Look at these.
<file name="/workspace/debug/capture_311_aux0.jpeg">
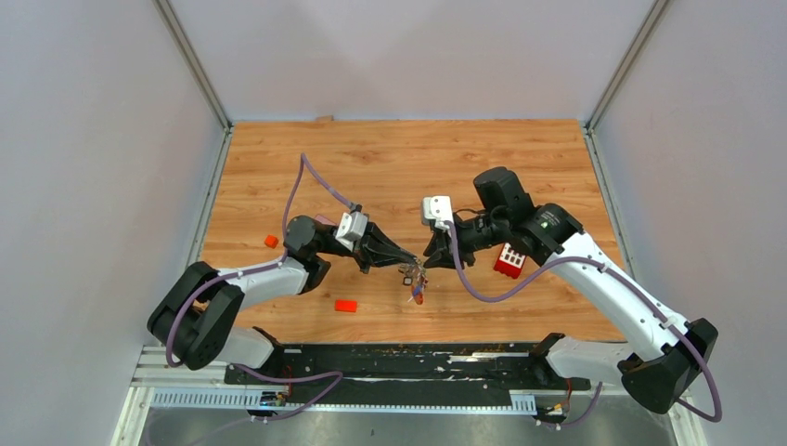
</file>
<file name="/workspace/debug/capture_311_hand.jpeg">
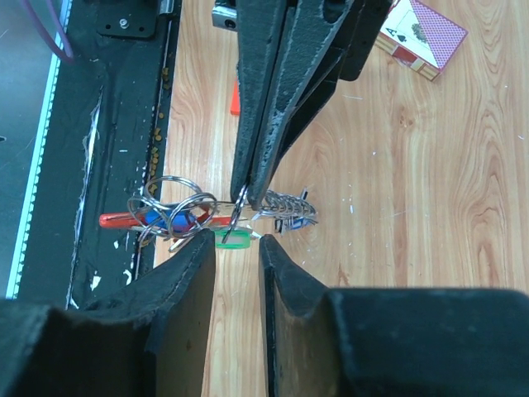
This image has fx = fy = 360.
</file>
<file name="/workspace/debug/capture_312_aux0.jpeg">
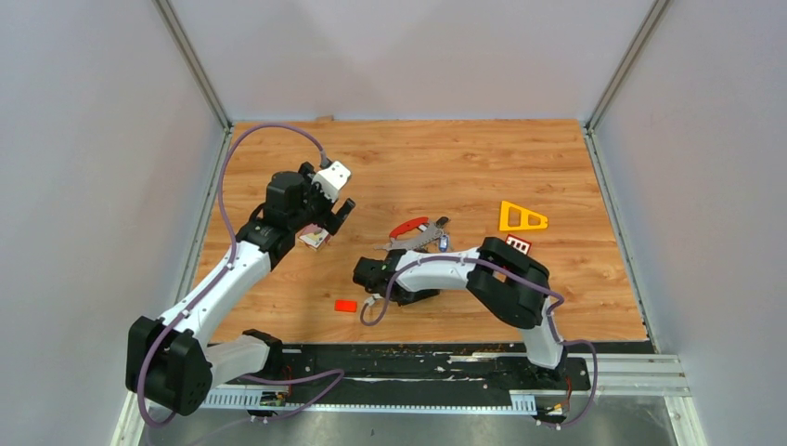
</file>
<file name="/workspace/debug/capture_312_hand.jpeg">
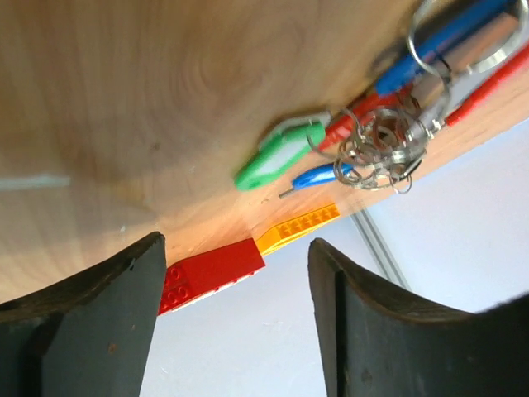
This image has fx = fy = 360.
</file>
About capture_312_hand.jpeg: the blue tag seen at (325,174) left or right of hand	right
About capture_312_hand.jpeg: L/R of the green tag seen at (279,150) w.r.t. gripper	right
